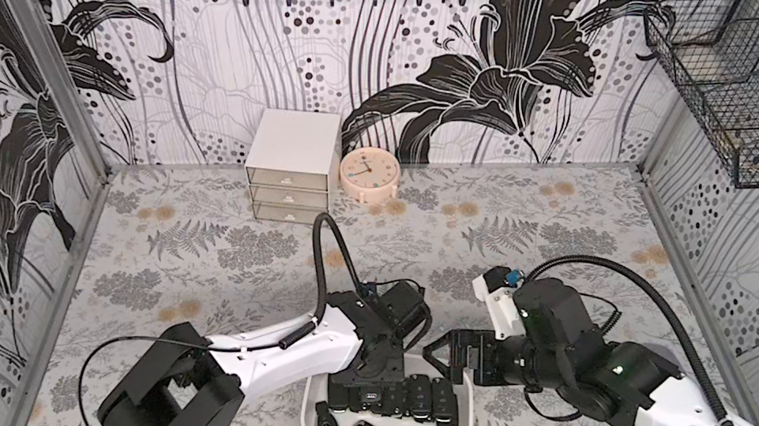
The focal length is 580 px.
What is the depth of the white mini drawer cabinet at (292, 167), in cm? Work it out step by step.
Actual span: about 22.8 cm
Endpoints: (282, 224), (301, 110)
Span in the image = sqrt((301 - 282)^2 + (224 - 110)^2) = 116 px
Depth = focal length * actual span / span in the image = 580 * 22.8 / 116 = 114.0 cm
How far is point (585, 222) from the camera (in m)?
1.143
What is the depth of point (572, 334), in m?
0.599
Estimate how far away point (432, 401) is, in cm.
87.2
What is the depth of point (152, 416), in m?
0.497
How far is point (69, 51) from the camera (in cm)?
106.1
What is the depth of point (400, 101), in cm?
115.1
